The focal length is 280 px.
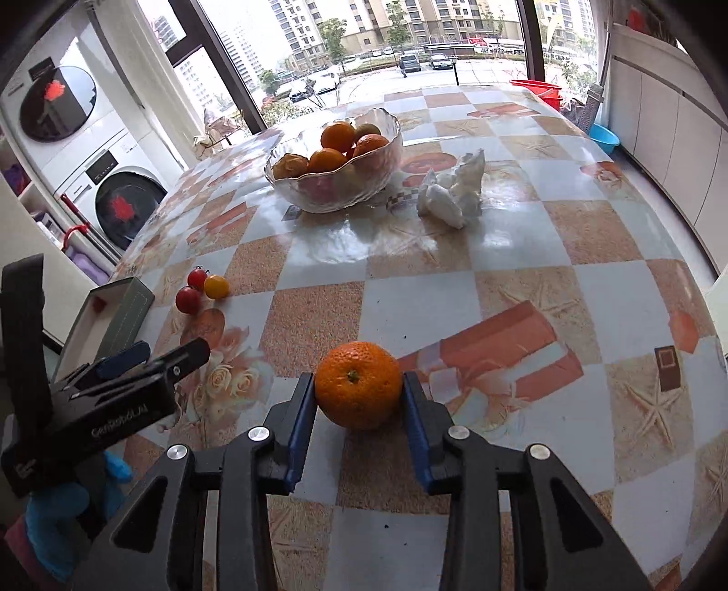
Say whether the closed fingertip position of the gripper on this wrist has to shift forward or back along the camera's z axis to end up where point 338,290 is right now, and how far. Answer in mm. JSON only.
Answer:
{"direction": "forward", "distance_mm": 44}

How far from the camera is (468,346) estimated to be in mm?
128

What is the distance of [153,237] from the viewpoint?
370mm

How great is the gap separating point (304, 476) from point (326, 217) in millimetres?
189

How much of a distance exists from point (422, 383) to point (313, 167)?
0.657ft

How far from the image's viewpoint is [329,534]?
0.097 m

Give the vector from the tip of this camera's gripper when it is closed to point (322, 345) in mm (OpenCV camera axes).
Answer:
(-20, -17, 25)

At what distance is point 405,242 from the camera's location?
0.585 ft

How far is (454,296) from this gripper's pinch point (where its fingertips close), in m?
0.070

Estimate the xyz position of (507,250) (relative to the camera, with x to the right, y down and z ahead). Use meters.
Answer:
(0.092, -0.037, 0.150)

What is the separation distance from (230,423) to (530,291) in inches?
7.35

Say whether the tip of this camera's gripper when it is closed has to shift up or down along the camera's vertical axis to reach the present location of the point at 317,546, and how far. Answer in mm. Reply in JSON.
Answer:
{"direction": "down", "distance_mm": 72}

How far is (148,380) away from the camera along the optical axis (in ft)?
0.358

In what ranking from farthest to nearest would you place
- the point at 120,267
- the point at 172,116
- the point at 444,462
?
the point at 172,116
the point at 120,267
the point at 444,462

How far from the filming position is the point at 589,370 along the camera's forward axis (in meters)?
0.098

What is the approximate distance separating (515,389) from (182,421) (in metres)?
0.202

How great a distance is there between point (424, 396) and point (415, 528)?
0.061m

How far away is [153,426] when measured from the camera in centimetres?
15.9

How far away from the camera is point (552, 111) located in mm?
235

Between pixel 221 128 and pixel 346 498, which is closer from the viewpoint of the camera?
pixel 346 498

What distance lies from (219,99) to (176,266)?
1700mm

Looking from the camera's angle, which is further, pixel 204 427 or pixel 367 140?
pixel 367 140

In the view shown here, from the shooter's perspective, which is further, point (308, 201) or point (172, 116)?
point (172, 116)

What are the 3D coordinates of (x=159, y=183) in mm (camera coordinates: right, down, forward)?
(-750, -483, 785)

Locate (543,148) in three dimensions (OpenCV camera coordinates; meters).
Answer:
(0.184, -0.160, 0.195)

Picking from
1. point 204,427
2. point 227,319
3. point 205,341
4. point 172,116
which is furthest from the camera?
point 172,116

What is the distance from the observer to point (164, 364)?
0.129 meters
